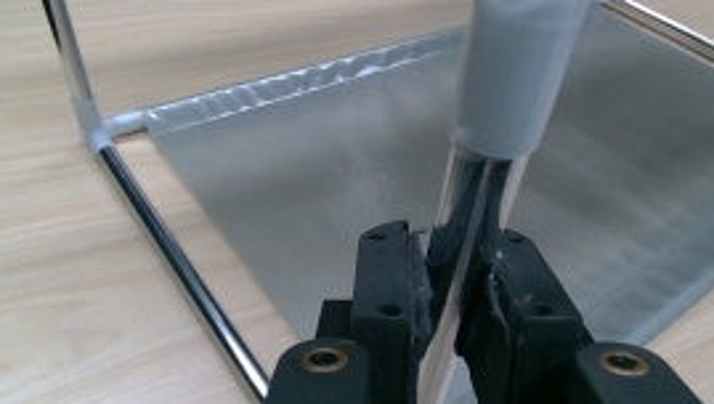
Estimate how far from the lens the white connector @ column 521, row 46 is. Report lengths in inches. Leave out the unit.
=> 2.8
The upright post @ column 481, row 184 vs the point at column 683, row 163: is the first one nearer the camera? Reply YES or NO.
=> YES.
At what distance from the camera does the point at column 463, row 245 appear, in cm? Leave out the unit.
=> 9.0
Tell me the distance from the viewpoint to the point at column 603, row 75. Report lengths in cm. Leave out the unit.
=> 46.1
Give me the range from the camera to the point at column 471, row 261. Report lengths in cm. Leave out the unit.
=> 9.1
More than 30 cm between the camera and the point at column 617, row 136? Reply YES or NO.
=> YES.
